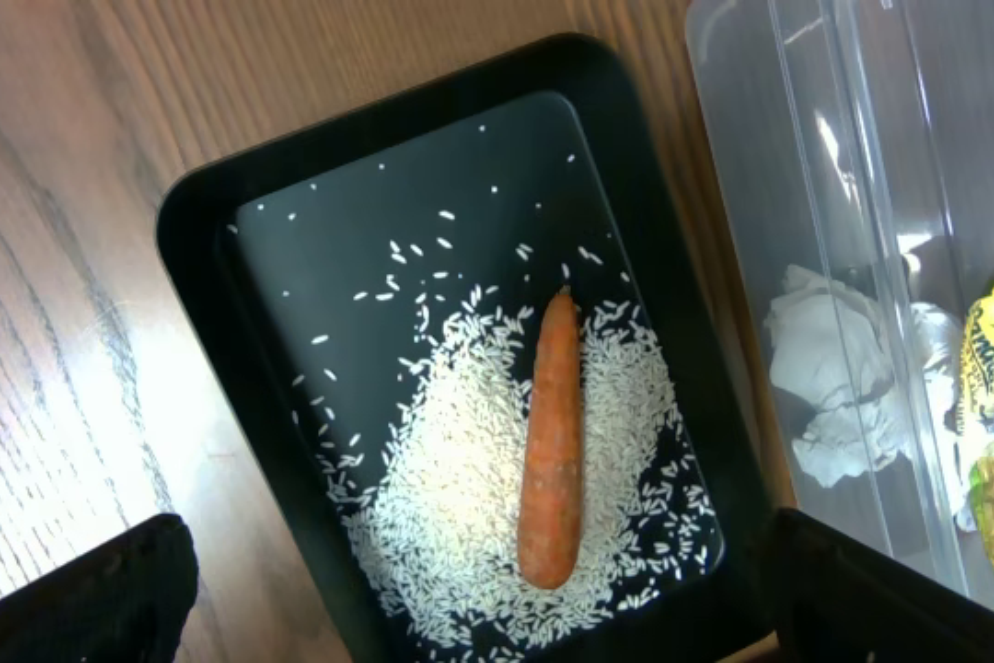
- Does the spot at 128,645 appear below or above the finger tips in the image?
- below
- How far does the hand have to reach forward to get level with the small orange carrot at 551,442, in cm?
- 13.9 centimeters
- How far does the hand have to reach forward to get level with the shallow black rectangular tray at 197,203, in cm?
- 15.6 centimeters
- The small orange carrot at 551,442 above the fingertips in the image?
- yes
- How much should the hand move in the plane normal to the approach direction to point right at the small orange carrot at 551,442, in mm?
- 35 millimeters right, then 83 millimeters down
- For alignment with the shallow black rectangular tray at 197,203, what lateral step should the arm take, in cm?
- 10.4 centimeters left
